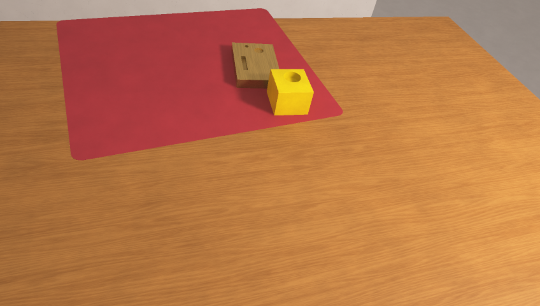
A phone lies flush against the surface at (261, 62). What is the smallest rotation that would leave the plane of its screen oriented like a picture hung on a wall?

90 deg.

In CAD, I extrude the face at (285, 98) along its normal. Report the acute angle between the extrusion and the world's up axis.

90 deg.

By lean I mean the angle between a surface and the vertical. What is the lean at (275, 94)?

0 deg.

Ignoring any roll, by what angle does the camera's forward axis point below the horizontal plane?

45 deg.

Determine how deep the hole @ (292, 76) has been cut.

0.5 in.

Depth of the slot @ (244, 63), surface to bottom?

0.2 in.

